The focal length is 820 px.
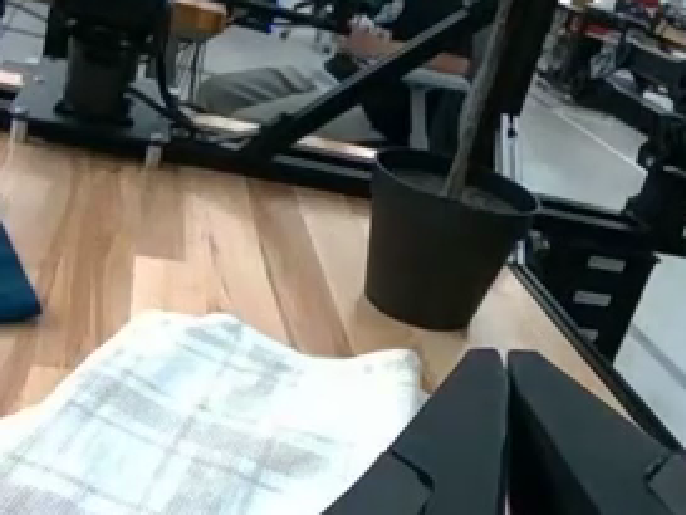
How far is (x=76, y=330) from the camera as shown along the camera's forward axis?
0.46 meters

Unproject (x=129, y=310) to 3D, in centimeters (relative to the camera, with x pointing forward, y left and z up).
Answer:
(49.4, 12.3, -3.1)

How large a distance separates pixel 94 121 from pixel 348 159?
24.2 cm

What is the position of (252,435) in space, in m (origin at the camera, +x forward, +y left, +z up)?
(0.380, 0.040, -0.081)

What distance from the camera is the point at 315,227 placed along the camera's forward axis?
2.292 feet

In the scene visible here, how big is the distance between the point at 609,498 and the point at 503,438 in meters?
0.01

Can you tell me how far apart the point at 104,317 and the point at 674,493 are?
44.8 cm

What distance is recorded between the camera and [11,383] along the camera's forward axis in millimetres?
405

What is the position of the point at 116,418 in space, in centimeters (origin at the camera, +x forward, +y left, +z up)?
(36.3, 9.5, -6.9)

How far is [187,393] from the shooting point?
398 millimetres

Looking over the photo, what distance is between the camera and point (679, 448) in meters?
0.50

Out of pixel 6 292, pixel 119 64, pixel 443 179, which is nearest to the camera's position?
pixel 6 292

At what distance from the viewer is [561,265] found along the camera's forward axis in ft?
2.87

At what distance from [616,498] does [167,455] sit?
30.9cm

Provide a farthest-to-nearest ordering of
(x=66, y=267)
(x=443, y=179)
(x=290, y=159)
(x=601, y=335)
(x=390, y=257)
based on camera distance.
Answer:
(x=601, y=335), (x=290, y=159), (x=443, y=179), (x=390, y=257), (x=66, y=267)

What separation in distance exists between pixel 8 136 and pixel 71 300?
27.6 centimetres

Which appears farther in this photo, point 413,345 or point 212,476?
point 413,345

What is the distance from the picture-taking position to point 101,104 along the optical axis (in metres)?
0.73

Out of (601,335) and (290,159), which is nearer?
(290,159)

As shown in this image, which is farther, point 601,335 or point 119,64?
point 601,335

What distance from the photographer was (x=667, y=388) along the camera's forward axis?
8.869 feet

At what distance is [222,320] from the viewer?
463mm

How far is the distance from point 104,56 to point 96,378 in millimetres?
405
